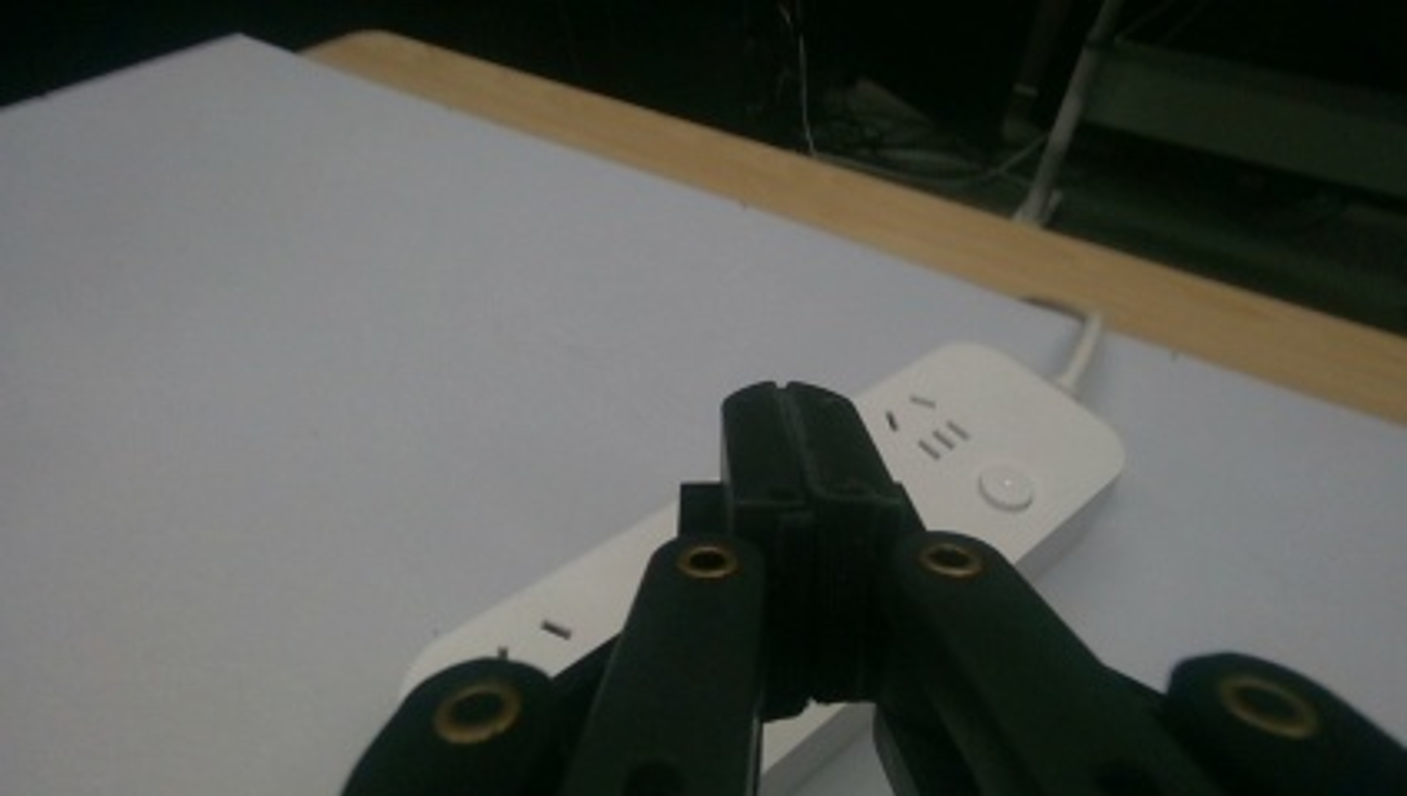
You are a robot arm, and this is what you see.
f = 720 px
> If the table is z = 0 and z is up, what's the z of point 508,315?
Approximately 0.0 centimetres.
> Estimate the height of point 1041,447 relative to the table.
Approximately 3.2 centimetres.
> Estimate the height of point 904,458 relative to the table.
Approximately 3.1 centimetres.
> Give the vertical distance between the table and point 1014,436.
Approximately 3.2 centimetres.
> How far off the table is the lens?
Approximately 18.7 centimetres.
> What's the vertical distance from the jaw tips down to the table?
Approximately 10.2 centimetres.
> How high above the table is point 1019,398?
Approximately 3.4 centimetres.
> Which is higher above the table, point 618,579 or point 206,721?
Point 618,579.
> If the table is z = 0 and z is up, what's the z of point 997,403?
Approximately 3.3 centimetres.
